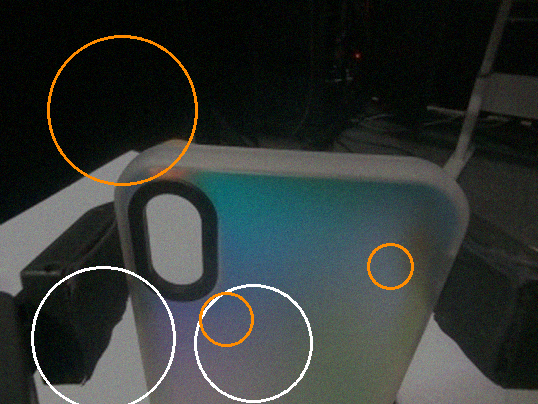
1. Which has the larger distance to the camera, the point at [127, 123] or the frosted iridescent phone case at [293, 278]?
The point at [127, 123]
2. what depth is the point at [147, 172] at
66 millimeters
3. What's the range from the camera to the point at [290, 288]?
78 millimeters
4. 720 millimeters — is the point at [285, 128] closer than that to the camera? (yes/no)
No
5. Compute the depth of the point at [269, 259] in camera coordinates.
75 millimeters
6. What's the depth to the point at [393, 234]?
73 millimeters
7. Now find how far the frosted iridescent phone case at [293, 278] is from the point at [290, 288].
3 millimeters
